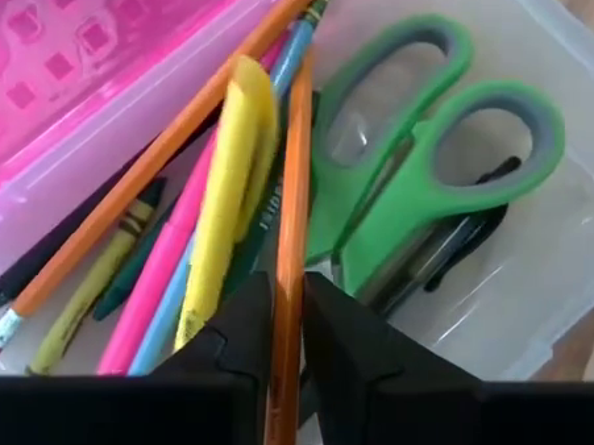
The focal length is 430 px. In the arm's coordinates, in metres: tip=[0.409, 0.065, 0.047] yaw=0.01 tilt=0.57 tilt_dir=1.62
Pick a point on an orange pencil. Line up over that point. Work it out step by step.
Orange pencil: at (291, 217)
Spot straight below the gripper: (291, 294)
Offset right in the picture ≈ 0.000 m
Offset up in the picture ≈ 0.019 m
Picture right, in the arm's axes = (cos(yaw), sin(yaw)) = (cos(0.01), sin(0.01)) = (1.000, 0.010)
Picture up, in the arm's axes = (-sin(yaw), cos(yaw)) = (-0.010, 1.000)
Move = offset right × picture right + offset up × picture up = 0.000 × (1.000, 0.010) + 0.019 × (-0.010, 1.000) = (0.000, 0.019) m
New position = tip + move = (0.409, 0.065) + (0.000, 0.019) = (0.409, 0.084) m
Distance to move = √(0.000² + 0.019²) = 0.019 m
Lined up before moving (within 0.02 m)? 0.019 < 0.02, so yes
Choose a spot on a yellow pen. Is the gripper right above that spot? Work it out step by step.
Yellow pen: at (228, 178)
Spot straight below the gripper: (291, 294)
Offset right in the picture ≈ -0.016 m
Offset up in the picture ≈ 0.029 m
Picture right, in the arm's axes = (cos(yaw), sin(yaw)) = (cos(0.01), sin(0.01)) = (1.000, 0.010)
Picture up, in the arm's axes = (-sin(yaw), cos(yaw)) = (-0.010, 1.000)
Move = offset right × picture right + offset up × picture up = -0.016 × (1.000, 0.010) + 0.029 × (-0.010, 1.000) = (-0.016, 0.029) m
New position = tip + move = (0.409, 0.065) + (-0.016, 0.029) = (0.393, 0.094) m
Distance to move = √((-0.016)² + 0.029²) = 0.033 m
Lined up (within 0.02 m)? 0.033 ≥ 0.02, so no
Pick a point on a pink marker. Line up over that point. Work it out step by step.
Pink marker: at (173, 244)
Spot straight below the gripper: (291, 294)
Offset right in the picture ≈ -0.033 m
Offset up in the picture ≈ 0.015 m
Picture right, in the arm's axes = (cos(yaw), sin(yaw)) = (cos(0.01), sin(0.01)) = (1.000, 0.010)
Picture up, in the arm's axes = (-sin(yaw), cos(yaw)) = (-0.010, 1.000)
Move = offset right × picture right + offset up × picture up = -0.033 × (1.000, 0.010) + 0.015 × (-0.010, 1.000) = (-0.033, 0.015) m
New position = tip + move = (0.409, 0.065) + (-0.033, 0.015) = (0.376, 0.080) m
Distance to move = √((-0.033)² + 0.015²) = 0.036 m
Lined up before moving (within 0.02 m)? 0.036 ≥ 0.02, so no
